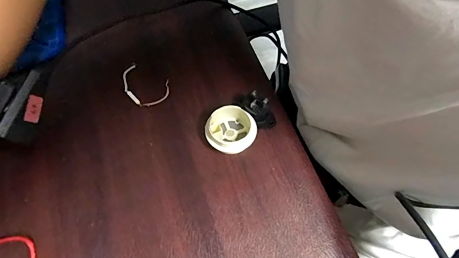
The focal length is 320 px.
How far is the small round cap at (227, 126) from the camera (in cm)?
30.9
